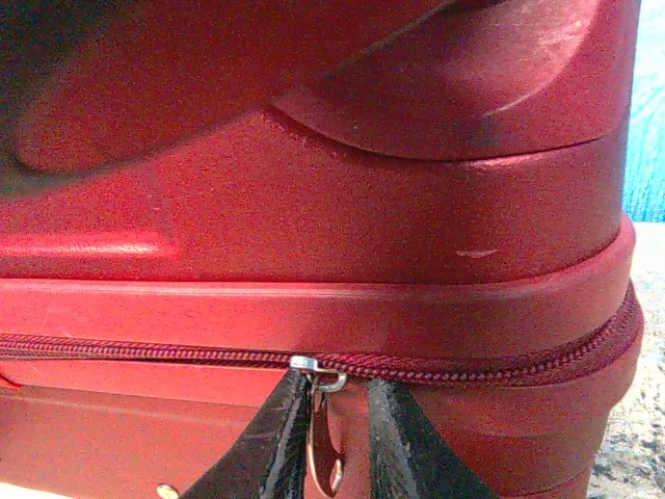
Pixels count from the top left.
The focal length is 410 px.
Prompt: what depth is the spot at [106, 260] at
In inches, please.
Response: ~3.7in

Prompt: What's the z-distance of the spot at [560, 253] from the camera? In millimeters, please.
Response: ~76mm

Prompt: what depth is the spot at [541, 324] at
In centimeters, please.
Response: ~7.8cm

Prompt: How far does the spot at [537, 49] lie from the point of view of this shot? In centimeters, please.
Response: ~6.2cm

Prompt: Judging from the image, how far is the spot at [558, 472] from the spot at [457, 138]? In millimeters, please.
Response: ~88mm

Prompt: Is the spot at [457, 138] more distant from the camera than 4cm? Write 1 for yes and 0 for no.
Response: 1

